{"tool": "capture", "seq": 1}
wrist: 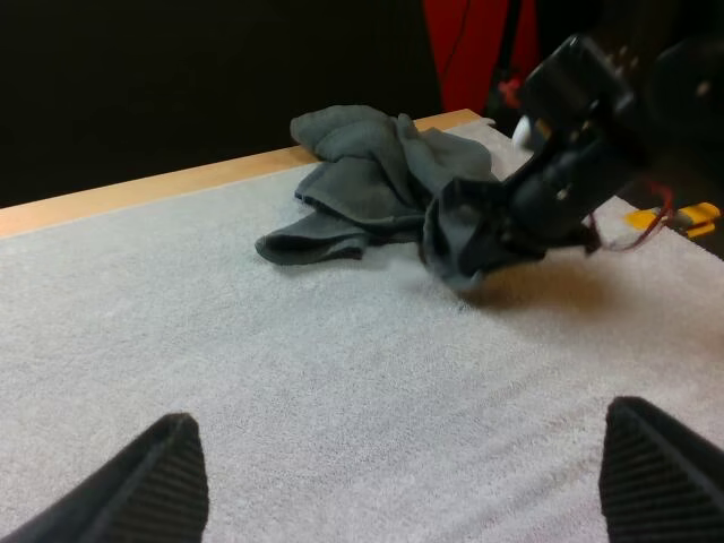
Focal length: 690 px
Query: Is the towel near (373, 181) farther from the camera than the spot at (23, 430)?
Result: Yes
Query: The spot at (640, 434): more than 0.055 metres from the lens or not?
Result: Yes
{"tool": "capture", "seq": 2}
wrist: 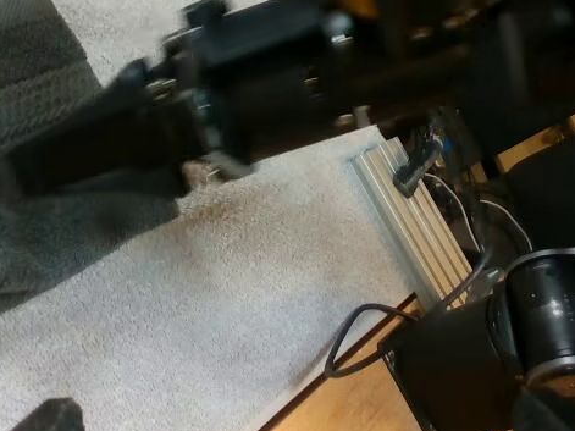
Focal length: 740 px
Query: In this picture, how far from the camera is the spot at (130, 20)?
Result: Looks like 0.520 metres.
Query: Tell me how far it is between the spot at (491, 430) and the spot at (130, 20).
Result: Just about 0.387 metres.
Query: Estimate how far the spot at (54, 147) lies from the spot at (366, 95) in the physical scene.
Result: Looks like 0.121 metres.
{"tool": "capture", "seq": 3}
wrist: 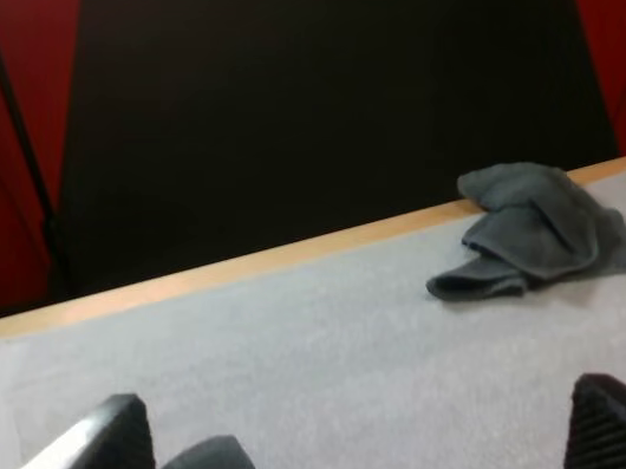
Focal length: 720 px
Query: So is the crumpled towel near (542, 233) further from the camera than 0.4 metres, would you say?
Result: Yes
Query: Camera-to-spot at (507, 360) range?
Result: I'd say 0.712 metres.
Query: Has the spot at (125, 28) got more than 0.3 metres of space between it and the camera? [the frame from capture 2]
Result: Yes
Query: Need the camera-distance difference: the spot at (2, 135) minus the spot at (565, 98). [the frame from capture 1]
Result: I'd say 0.558 metres.
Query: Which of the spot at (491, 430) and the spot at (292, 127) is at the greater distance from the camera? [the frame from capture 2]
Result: The spot at (491, 430) sits farther back.
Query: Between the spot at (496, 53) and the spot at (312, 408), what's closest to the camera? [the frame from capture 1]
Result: The nearer one is the spot at (312, 408).
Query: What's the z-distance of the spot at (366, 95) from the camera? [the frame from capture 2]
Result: About 0.277 metres.
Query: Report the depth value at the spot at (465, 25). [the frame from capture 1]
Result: Around 1.680 metres.
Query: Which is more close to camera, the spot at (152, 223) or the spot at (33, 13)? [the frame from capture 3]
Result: Going with the spot at (33, 13).
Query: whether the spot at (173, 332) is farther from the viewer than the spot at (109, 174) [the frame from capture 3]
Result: No
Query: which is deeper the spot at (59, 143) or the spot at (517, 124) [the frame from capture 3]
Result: The spot at (517, 124), by depth.
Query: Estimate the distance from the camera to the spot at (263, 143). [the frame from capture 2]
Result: The spot at (263, 143) sits about 0.291 metres away.
